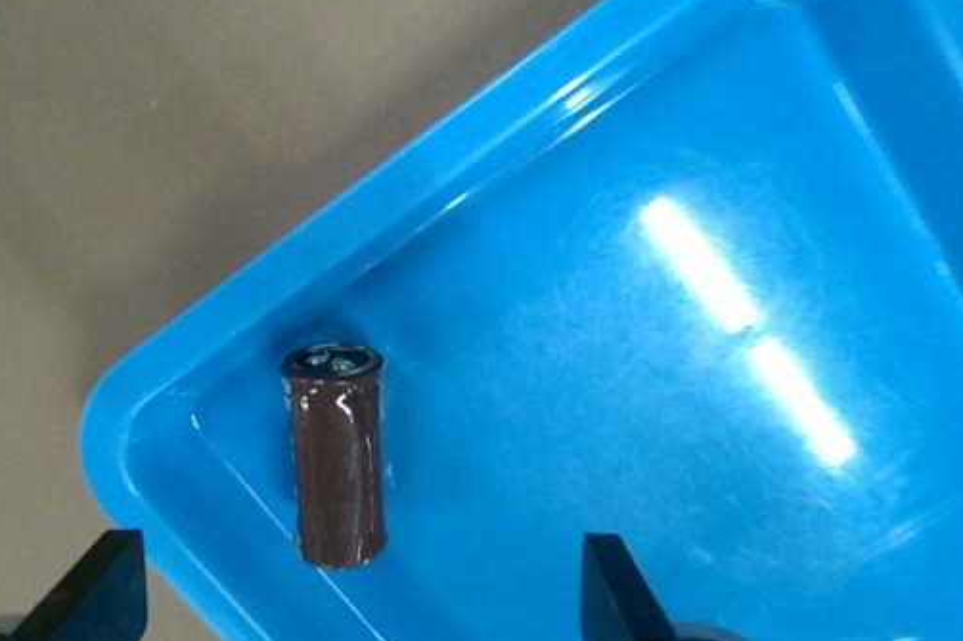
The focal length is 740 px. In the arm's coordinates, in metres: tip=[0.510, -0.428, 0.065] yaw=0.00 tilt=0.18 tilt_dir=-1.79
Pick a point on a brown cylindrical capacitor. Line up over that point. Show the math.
Brown cylindrical capacitor: at (337, 458)
Spot straight below the gripper: (380, 463)
Offset right in the picture ≈ -0.012 m
Offset up in the picture ≈ 0.004 m
Picture right, in the arm's axes = (cos(yaw), sin(yaw)) = (cos(0.00), sin(0.00)) = (1.000, 0.000)
Picture up, in the arm's axes = (-sin(yaw), cos(yaw)) = (0.000, 1.000)
Move = offset right × picture right + offset up × picture up = -0.012 × (1.000, 0.000) + 0.004 × (0.000, 1.000) = (-0.012, 0.004) m
New position = tip + move = (0.510, -0.428) + (-0.012, 0.004) = (0.498, -0.424) m
Distance to move = √((-0.012)² + 0.004²) = 0.013 m
Lined up before moving (within 0.02 m)? 0.013 < 0.02, so yes
